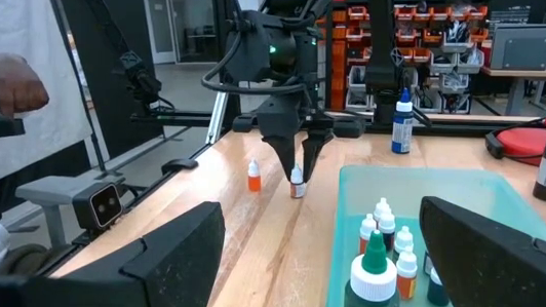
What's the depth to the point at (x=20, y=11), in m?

~1.942 metres

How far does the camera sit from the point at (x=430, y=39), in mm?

~1902 millimetres

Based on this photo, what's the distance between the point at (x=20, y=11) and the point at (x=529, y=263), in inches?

~99.6 inches

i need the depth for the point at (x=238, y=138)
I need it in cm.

~74.2 centimetres

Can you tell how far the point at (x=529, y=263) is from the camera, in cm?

~6.1 centimetres

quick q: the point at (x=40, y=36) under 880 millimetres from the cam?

no

